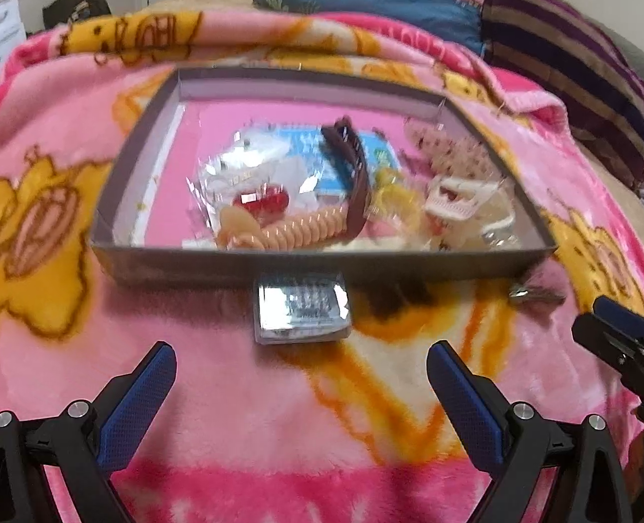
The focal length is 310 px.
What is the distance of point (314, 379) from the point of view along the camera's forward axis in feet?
0.466

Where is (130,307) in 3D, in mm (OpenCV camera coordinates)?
(-100, 25, 139)

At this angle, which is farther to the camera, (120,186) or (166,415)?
(120,186)

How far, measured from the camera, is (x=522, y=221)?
0.224 metres

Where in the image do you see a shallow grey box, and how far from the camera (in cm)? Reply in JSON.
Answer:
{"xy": [220, 268], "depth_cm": 13.8}

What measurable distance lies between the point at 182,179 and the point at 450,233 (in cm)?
18.6

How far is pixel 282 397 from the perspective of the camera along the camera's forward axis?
0.134m

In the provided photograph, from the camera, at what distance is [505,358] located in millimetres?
167

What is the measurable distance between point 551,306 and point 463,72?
477mm

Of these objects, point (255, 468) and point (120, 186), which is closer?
point (255, 468)

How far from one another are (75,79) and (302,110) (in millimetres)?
290

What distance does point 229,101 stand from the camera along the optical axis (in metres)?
0.270

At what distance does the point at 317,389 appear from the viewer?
0.457 feet

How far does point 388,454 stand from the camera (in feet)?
0.414

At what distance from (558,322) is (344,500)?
0.677ft

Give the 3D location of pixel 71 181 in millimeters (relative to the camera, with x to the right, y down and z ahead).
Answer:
(-197, -64, 180)

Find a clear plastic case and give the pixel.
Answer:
(301, 311)

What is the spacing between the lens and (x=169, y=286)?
14.7 cm

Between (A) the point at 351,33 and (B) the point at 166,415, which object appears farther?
(A) the point at 351,33
